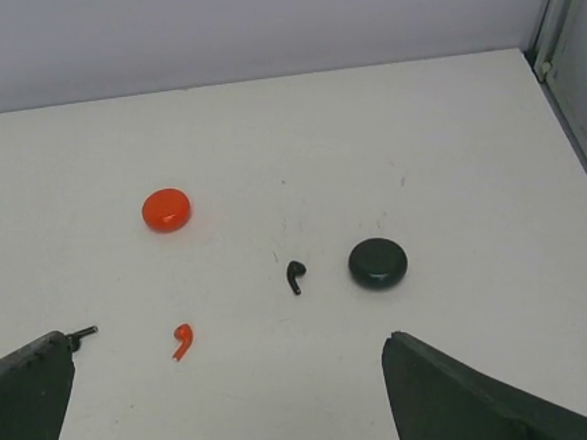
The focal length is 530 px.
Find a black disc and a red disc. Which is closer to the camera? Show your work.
Black disc: at (378, 260), depth ≈ 45.1 cm
Red disc: at (166, 207), depth ≈ 52.9 cm
Compare the depths: 45.1 < 52.9
Closer to the camera: black disc
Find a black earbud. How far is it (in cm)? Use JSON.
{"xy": [296, 268], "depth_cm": 47.1}
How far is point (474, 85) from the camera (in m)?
0.587
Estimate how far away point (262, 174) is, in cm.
55.8
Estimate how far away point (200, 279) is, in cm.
49.0
